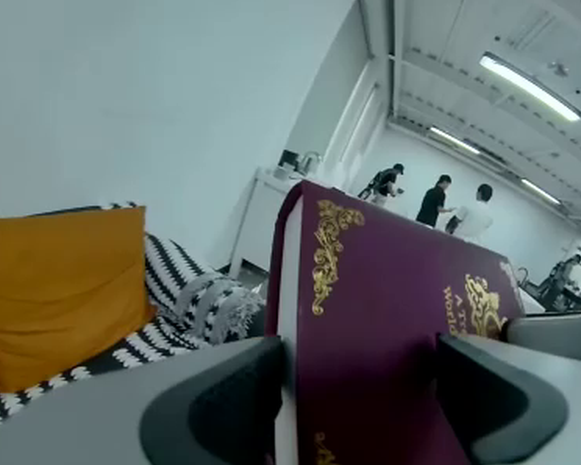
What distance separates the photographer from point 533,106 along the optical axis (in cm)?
166.6

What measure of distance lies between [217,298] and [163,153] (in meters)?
0.577

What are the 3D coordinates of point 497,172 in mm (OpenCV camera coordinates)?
(4326, -1298, 3615)

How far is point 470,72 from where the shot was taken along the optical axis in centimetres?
197.2

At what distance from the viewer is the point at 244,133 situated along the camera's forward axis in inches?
47.62

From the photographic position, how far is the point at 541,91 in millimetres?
1085

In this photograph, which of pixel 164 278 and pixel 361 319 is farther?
pixel 164 278

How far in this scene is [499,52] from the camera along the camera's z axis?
52.79 inches

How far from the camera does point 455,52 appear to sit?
1.808 m

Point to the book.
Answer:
(374,403)

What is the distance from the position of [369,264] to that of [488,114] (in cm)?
436.4

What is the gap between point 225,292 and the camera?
28.86 inches

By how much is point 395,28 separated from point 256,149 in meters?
2.140

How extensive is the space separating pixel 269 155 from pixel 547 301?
218.89 inches

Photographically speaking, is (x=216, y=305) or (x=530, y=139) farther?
(x=530, y=139)

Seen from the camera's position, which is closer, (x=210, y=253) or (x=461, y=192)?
(x=210, y=253)

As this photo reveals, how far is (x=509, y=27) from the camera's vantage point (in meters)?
0.988

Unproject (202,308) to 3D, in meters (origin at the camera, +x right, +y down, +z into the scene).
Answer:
(-0.273, 0.227, 0.718)
